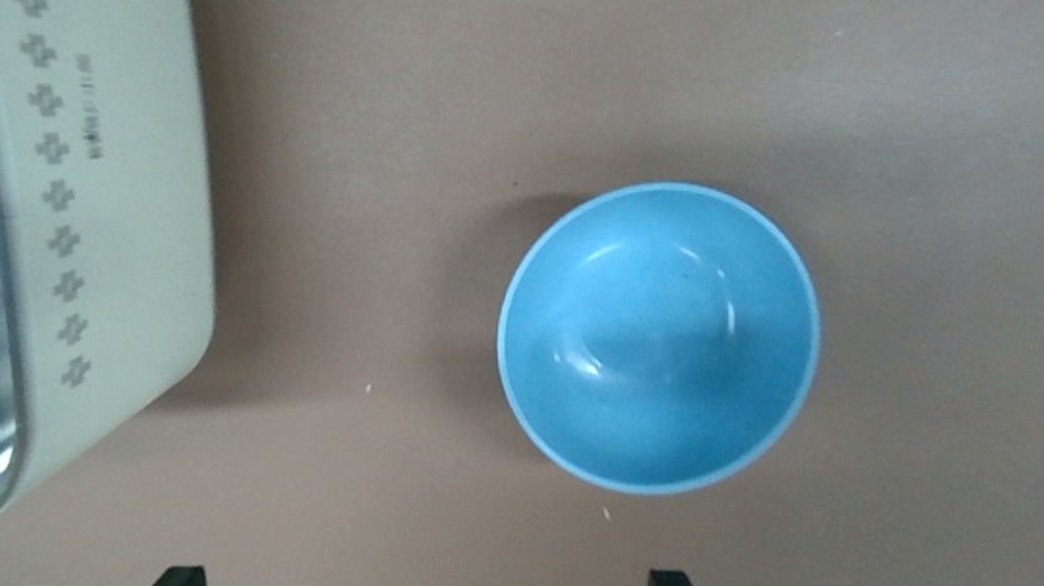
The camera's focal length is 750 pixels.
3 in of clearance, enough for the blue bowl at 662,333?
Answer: no
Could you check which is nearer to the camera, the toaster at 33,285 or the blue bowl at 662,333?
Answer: The toaster is nearer the lens.
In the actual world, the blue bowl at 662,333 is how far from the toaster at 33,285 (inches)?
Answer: That's roughly 10.3 in.
